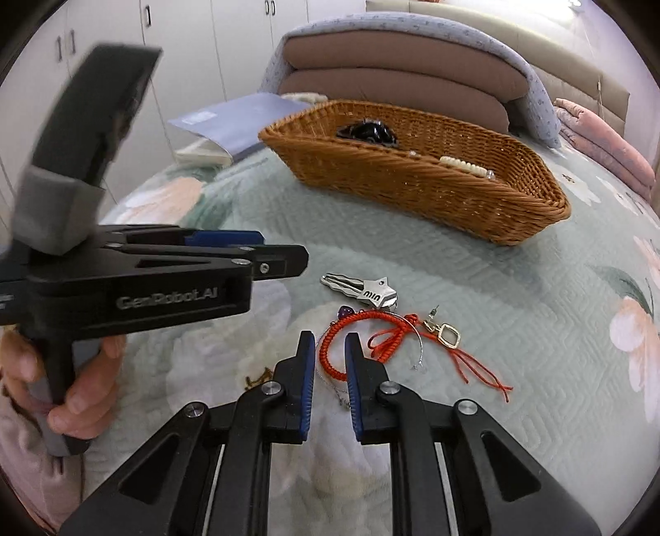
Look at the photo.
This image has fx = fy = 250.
> Point 171,116 and the basket at 413,181: which is further from the camera?
point 171,116
> Of point 171,287 and point 328,113, which sits deeper in the scene?
point 328,113
> Please determine how far apart point 171,116 and point 391,420 are.
129.2 cm
> Camera-to-point 383,285 range?
15.6 cm
> By how much does the camera's distance to point 348,147 exceed its distance to point 391,420?
10.5 cm
> How far is point 420,230 from where the picture was taken?
20.1 cm
